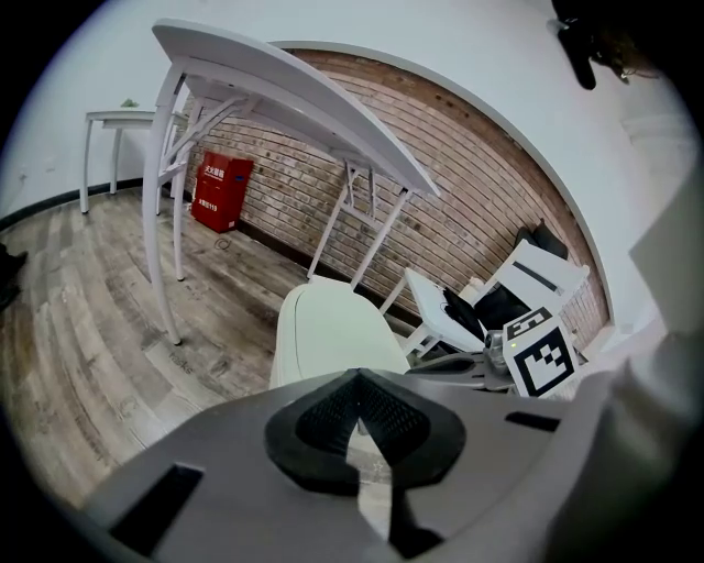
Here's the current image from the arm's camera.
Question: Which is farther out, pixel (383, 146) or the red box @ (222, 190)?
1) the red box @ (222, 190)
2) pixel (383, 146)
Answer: 1)

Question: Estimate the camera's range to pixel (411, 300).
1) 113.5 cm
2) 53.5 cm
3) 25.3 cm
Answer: 1)

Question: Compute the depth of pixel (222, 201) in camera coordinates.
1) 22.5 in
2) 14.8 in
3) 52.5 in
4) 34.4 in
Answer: 4)

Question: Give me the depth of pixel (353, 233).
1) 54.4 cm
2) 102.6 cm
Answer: 2)

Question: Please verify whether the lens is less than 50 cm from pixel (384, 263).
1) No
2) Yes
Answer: 1)

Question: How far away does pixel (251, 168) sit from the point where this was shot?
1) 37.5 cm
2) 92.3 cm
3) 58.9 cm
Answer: 2)

